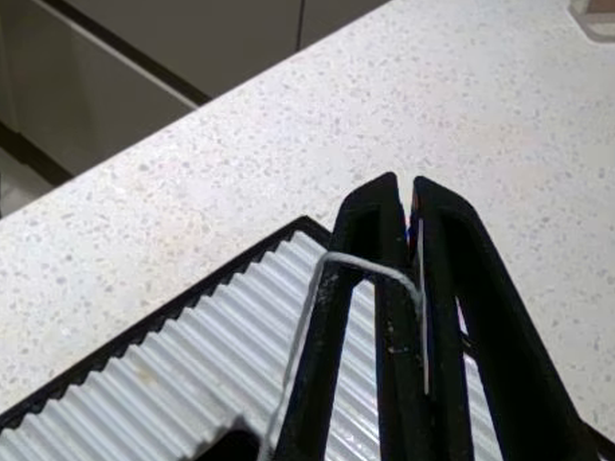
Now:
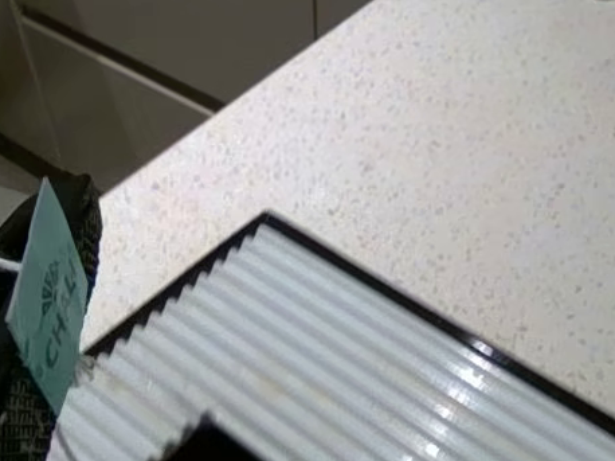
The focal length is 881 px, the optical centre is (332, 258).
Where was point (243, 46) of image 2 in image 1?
[223, 33]
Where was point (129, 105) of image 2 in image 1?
[93, 75]
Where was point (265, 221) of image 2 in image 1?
[300, 225]
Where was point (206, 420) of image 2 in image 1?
[239, 423]
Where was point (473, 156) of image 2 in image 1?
[463, 178]
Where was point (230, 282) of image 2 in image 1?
[264, 284]
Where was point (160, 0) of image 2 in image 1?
out of view
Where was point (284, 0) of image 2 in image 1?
out of view
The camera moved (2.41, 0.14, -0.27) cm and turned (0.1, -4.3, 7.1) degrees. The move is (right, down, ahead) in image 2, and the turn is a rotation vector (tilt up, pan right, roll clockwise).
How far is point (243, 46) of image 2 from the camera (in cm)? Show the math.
Same point in image 1: (223, 33)
Lens distortion: small
With the camera's turn undone = (223, 33) rotated by (-0.1, 4.3, -7.1) degrees = (263, 47)
Shift in x = 263 - 243 = 20 px
Pixels from centre = 263 - 332 = -69 px
Depth = (focal length × move right - pixels from centre × move ahead) / shift = (881 × 2.41 - (-69) × (-0.27)) / 20 = (2123.21 - 18.63) / 20 = 2104.58 / 20 = 105.2 cm
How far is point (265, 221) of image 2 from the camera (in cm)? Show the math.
Same point in image 1: (300, 225)
Lens distortion: small
With the camera's turn undone = (300, 225) rotated by (-0.1, 4.3, -7.1) degrees = (362, 227)
Shift in x = 362 - 265 = 97 px
Pixels from centre = 362 - 332 = 30 px
Depth = (focal length × move right - pixels from centre × move ahead) / shift = (881 × 2.41 - 30 × (-0.27)) / 97 = (2123.21 - (-8.1)) / 97 = 2131.31 / 97 = 22.0 cm
